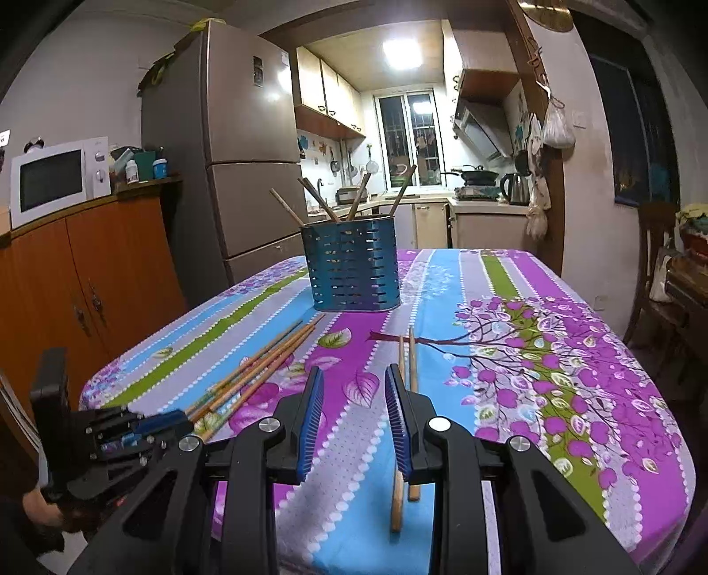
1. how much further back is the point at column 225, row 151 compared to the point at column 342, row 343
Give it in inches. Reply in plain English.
The distance from the camera to the point at column 225, row 151 exceeds that to the point at column 342, row 343 by 18 inches.
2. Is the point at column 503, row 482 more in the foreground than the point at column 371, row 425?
yes
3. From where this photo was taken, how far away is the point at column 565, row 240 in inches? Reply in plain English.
From the lens, the point at column 565, row 240 is about 41 inches away.
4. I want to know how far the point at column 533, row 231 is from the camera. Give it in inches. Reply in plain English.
Relative to the camera, the point at column 533, row 231 sits at a depth of 46 inches.
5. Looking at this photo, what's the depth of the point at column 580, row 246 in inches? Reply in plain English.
The point at column 580, row 246 sits 40 inches from the camera.
